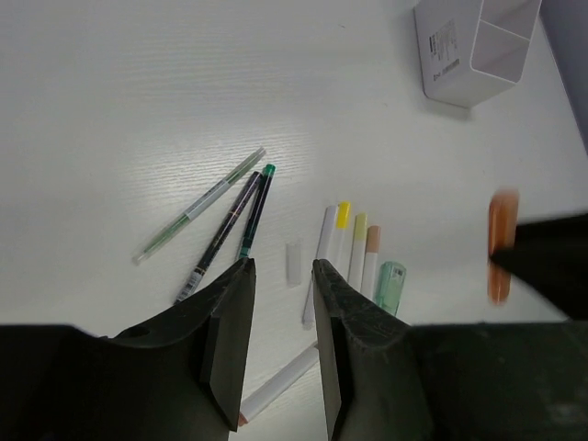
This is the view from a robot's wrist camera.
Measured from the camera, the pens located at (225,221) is 319 millimeters away.
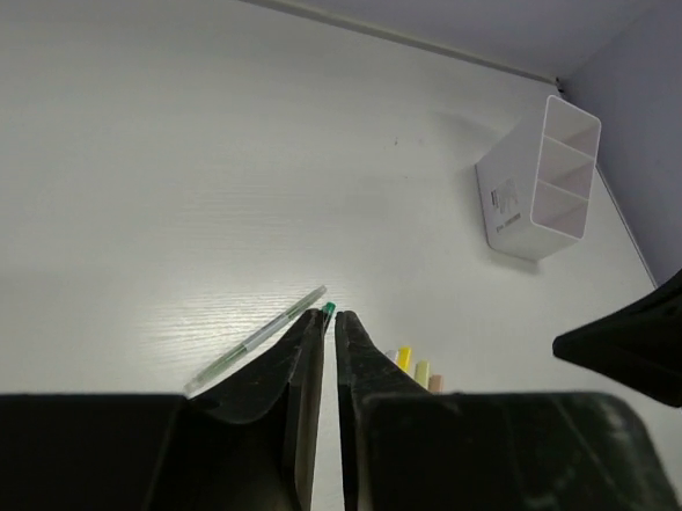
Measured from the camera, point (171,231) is 392 millimeters away.
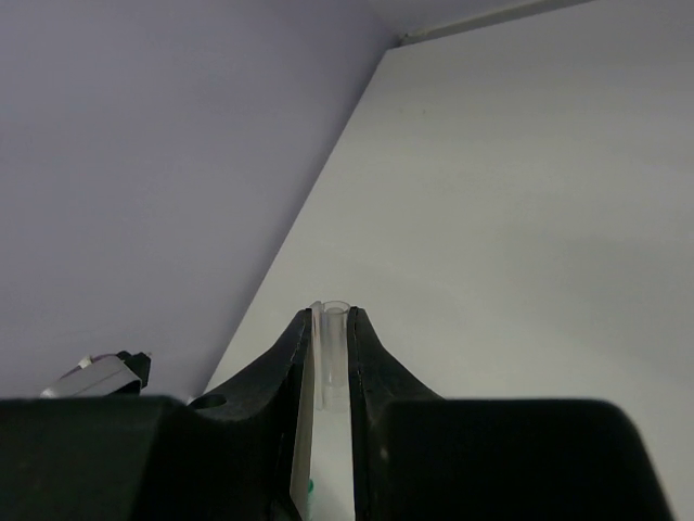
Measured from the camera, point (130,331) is 650 millimeters away.
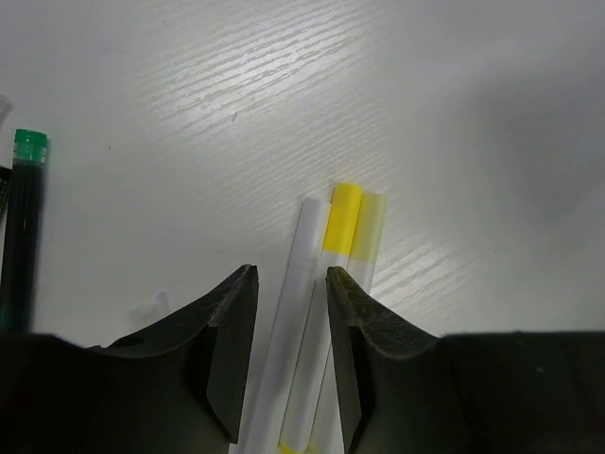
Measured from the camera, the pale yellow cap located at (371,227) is 165 millimeters away.
